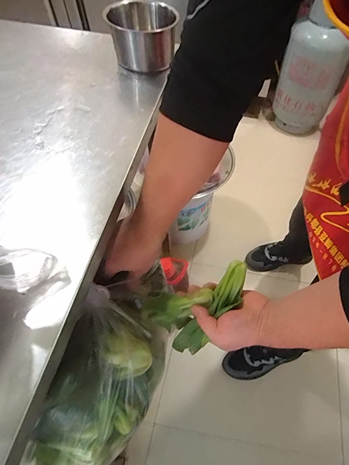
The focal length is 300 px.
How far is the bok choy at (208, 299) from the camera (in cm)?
46.2
